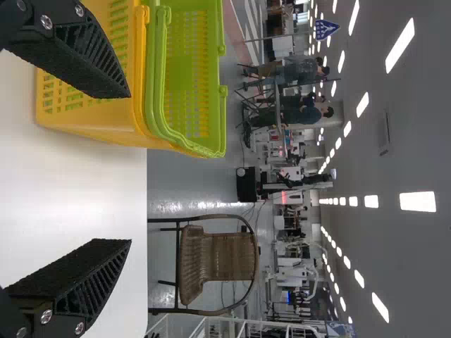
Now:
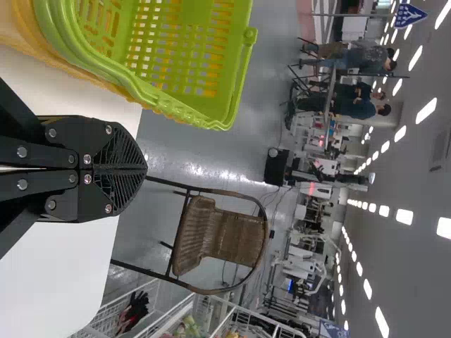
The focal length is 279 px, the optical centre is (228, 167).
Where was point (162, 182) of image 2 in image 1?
[151, 221]
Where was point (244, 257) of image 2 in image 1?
[241, 272]
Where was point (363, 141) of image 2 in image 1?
[318, 143]
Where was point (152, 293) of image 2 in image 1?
[163, 333]
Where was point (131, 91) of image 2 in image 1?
[182, 145]
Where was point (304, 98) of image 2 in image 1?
[256, 116]
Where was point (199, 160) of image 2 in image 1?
[176, 196]
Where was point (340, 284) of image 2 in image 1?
[334, 282]
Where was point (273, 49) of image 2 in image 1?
hidden
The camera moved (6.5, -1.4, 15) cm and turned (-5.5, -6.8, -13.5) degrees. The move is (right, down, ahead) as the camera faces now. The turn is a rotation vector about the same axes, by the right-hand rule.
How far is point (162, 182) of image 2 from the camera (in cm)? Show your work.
In image 1: (151, 221)
Lens distortion: small
Corrected for the turn = (151, 221) rotated by (5.5, 6.8, 13.5) degrees = (179, 178)
Disparity in x = 179 - 162 = 17 px
Pixels from centre = 179 - 228 = -49 px
Depth = (focal length × move right - pixels from centre × move ahead) / disparity = (279 × 6.5 - (-49) × 15) / 17 = (1813.5 - (-735)) / 17 = 2548.5 / 17 = 149.9 cm
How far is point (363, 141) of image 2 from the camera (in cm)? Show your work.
In image 1: (318, 143)
Lens distortion: small
Corrected for the turn = (318, 143) rotated by (5.5, 6.8, 13.5) degrees = (364, 141)
Disparity in x = 364 - 363 = 1 px, too small to triangulate
Depth by eye ≈ 931.4 cm
